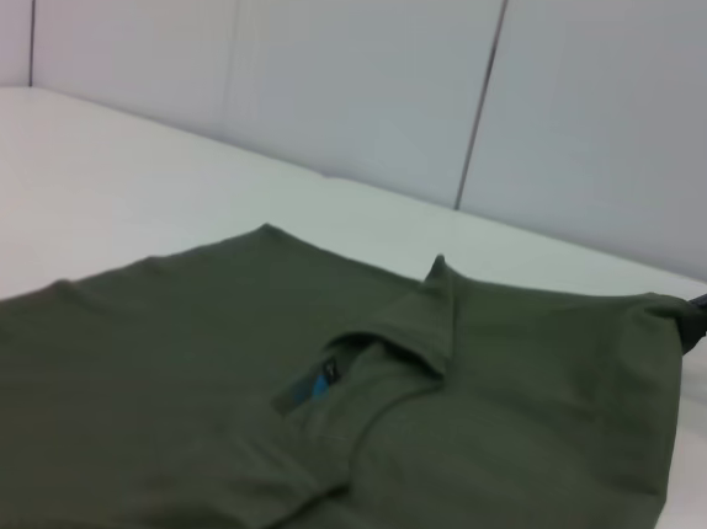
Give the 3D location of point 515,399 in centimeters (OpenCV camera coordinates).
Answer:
(10.2, 8.5, 47.6)

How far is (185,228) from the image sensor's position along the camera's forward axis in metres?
0.701

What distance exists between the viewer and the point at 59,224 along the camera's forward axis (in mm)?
653

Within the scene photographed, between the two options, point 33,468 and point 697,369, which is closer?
point 33,468

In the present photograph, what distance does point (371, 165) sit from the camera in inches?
39.88

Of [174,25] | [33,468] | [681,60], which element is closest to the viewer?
[33,468]

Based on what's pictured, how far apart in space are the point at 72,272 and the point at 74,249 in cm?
5.4

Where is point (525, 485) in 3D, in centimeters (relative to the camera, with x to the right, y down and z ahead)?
(8.8, 11.4, 39.2)

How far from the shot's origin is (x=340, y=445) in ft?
1.288

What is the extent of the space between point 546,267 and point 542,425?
1.169 feet

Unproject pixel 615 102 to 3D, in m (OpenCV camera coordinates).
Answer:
(0.295, -0.183, 0.859)

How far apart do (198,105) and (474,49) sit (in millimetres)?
430

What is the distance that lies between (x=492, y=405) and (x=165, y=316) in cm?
22.3

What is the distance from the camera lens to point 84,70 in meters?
1.194

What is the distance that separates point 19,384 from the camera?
0.398m

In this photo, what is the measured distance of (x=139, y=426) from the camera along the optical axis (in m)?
0.379

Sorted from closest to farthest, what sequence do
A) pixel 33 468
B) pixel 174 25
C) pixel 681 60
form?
1. pixel 33 468
2. pixel 681 60
3. pixel 174 25

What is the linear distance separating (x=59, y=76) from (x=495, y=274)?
2.774 feet

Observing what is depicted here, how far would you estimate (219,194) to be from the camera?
83.9 cm

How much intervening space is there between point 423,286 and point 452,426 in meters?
0.199

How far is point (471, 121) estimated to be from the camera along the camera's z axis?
3.076 feet

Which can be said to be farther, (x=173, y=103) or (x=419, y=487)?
(x=173, y=103)

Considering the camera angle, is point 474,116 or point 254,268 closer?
point 254,268
